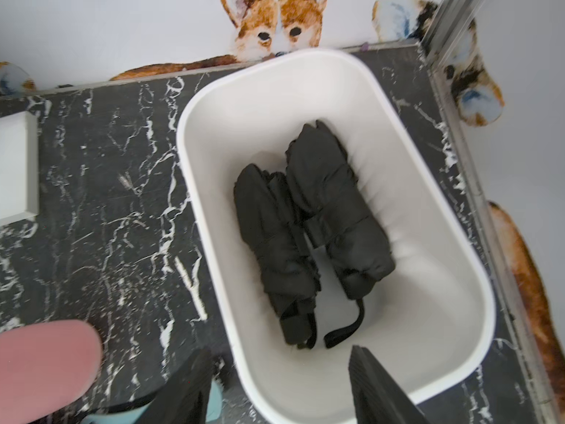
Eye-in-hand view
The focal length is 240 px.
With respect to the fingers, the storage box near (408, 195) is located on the right.
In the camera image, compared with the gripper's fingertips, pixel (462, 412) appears lower.
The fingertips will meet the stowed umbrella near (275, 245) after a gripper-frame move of 8 millimeters left, 37 millimeters down and 139 millimeters forward.
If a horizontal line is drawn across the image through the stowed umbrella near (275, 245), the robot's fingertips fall below it.
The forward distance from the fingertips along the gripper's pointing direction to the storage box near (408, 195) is 119 millimeters.
